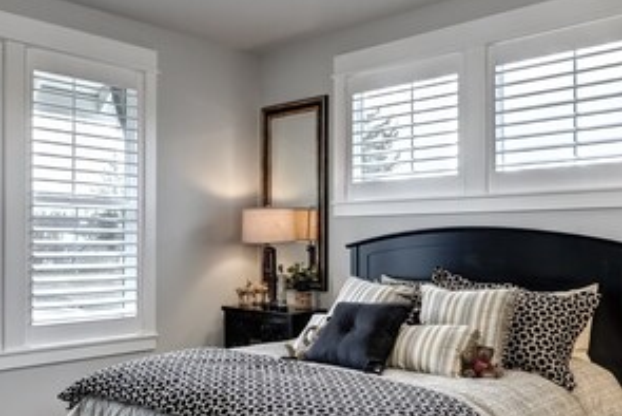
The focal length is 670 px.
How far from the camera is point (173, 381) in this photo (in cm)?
258

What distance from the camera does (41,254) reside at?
151 inches

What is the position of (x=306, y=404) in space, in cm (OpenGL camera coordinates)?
(-2, -68, -231)

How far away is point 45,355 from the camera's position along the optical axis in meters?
3.82

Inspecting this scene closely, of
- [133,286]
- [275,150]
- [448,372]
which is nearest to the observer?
[448,372]

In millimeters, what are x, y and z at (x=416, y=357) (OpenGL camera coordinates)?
(466, -686, -3134)

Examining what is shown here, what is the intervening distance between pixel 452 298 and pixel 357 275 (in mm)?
1229

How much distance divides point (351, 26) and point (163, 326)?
96.3 inches

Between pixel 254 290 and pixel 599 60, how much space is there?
262 cm

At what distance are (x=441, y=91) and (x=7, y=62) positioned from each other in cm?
261

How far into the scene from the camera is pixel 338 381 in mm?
2709

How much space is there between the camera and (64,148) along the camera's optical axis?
399cm

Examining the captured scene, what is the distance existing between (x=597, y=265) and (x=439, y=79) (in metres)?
1.45

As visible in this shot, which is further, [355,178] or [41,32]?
[355,178]

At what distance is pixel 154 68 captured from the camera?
178 inches

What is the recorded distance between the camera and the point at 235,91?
5.14 m

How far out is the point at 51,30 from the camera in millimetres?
3930

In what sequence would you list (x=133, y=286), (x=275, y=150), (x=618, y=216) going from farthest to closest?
(x=275, y=150) > (x=133, y=286) > (x=618, y=216)

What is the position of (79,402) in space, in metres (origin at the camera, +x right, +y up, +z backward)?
(-1.02, -0.85, -2.81)

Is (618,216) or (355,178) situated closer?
(618,216)

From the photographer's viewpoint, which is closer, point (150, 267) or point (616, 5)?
point (616, 5)

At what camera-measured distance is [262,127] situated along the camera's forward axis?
5.29 meters

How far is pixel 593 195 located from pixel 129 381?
2.55m
